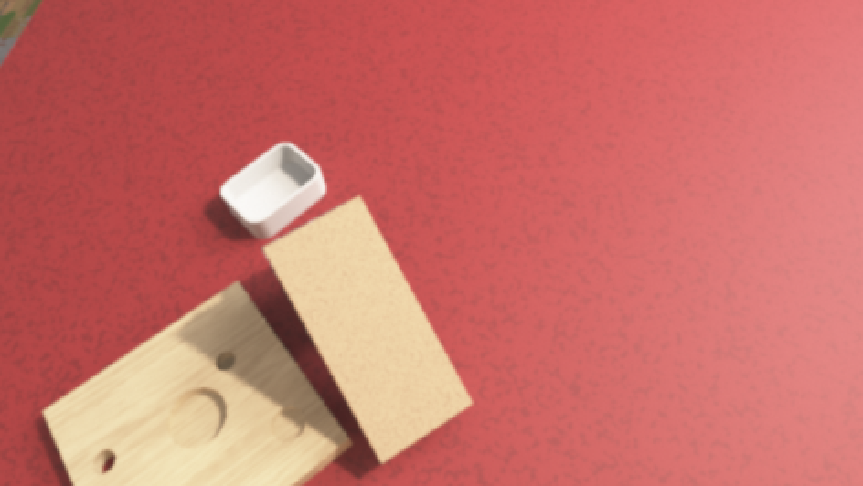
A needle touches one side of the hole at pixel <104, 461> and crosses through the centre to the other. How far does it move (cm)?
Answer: 1.5 centimeters
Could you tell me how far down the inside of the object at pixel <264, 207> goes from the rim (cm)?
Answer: 2.2 centimeters
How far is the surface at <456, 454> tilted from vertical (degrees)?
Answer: 90°
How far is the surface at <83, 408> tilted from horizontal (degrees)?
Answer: 0°
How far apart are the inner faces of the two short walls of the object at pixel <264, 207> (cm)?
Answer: 6.7 centimeters
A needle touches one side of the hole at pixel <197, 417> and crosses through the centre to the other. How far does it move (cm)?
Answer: 4.0 centimeters
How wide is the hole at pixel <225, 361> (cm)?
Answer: 1.4 centimeters
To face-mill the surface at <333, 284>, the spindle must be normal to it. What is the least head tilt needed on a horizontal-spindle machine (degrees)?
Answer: 55°
